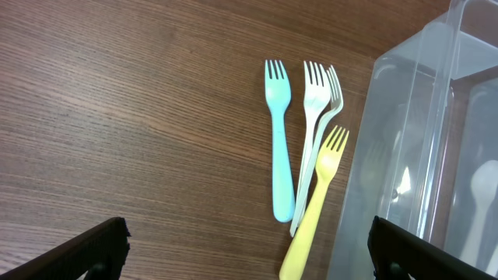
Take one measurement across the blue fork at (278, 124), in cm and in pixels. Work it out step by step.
Real size: about 15.8 cm
Edge pixels: (276, 60), (282, 222)
Size in the image = sqrt((282 - 276)^2 + (222 - 60)^2) = 162 px
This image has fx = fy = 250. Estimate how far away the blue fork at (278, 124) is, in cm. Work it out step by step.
Depth = focal length * real size / size in the image = 250 * 15.8 / 162 = 24.4 cm
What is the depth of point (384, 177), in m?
0.274
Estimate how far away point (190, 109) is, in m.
0.233
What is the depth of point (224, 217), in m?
0.232
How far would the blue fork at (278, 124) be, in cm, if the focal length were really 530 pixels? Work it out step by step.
Depth = focal length * real size / size in the image = 530 * 15.8 / 162 = 51.7 cm
